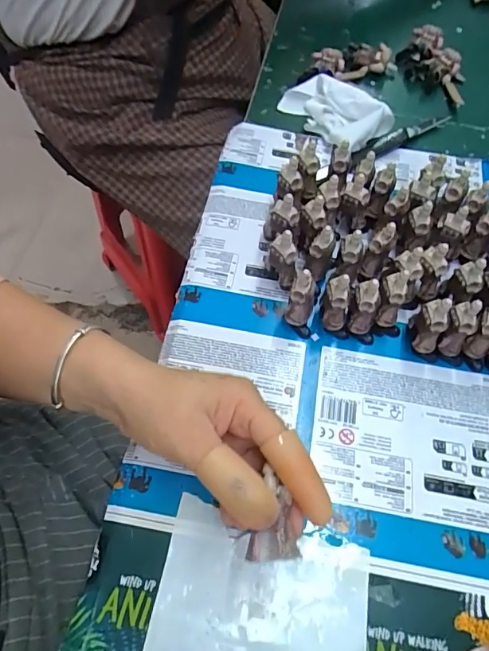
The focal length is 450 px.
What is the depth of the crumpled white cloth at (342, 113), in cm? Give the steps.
Edge pixels: (293, 87), (380, 136)
Physical span ≈ 10.1 cm
Span in pixels = √((380 − 293)² + (136 − 87)²) = 100 px
Distance from the camera = focal length × physical span / span in pixels = 450 × 10.1 / 100 = 45.5 cm
